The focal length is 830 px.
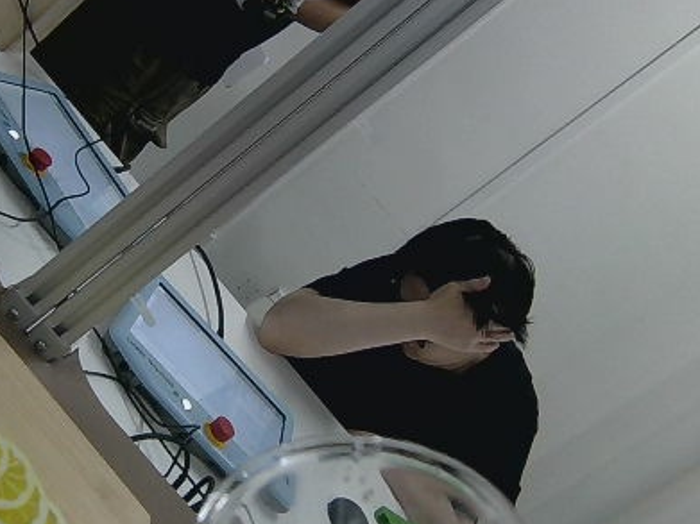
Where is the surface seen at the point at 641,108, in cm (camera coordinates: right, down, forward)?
(84.0, -44.8, 245.3)

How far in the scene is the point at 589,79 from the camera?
2436 mm

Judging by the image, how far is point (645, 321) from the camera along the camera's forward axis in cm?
264.0

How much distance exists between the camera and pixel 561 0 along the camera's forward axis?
238.0cm

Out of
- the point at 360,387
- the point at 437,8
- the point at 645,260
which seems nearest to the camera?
the point at 437,8

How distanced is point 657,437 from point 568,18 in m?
1.201

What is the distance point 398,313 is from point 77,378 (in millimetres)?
712

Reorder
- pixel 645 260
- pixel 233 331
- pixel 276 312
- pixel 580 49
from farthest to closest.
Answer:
1. pixel 645 260
2. pixel 580 49
3. pixel 276 312
4. pixel 233 331

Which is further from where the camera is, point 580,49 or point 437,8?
point 580,49

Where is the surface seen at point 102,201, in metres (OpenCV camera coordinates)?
(-0.336, -0.083, 1.102)

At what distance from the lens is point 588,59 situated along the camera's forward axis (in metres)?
2.421

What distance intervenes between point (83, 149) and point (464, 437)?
80.8cm

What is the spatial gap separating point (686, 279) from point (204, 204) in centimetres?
228.4

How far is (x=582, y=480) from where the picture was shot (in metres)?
2.465

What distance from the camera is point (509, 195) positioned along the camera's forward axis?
8.338 feet

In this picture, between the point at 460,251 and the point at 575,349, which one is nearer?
the point at 460,251

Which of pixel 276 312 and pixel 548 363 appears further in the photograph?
pixel 548 363

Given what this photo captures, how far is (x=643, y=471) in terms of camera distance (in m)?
2.437

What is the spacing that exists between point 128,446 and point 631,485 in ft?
6.806

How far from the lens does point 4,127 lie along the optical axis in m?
0.992

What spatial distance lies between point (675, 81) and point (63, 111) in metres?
1.862

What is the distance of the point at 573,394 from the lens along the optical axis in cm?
271.8

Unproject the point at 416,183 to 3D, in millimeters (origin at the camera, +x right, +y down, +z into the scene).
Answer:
(201, -243, 2552)
